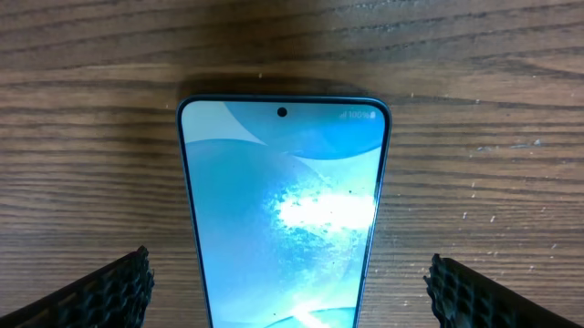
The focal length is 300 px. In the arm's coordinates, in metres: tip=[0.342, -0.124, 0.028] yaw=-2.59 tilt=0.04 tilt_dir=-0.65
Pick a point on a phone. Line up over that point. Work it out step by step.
Phone: at (285, 153)
Where the gripper would land: (291, 220)
Gap right in the image ≈ -0.002 m
Gap up in the image ≈ 0.029 m
Image right, in the arm's axes = (cos(yaw), sin(yaw)) = (cos(-2.59), sin(-2.59)) = (-0.852, -0.524)
Image up, in the arm's axes = (-sin(yaw), cos(yaw)) = (0.524, -0.852)
Move = gap right · image right + gap up · image up = -0.002 · (-0.852, -0.524) + 0.029 · (0.524, -0.852) = (0.017, -0.024) m
Target = tip + move = (0.342, -0.124) + (0.017, -0.024) = (0.359, -0.148) m
Distance to move = √(0.017² + (-0.024)²) = 0.029 m
Lined up before moving (within 0.02 m)? 0.029 ≥ 0.02, so no
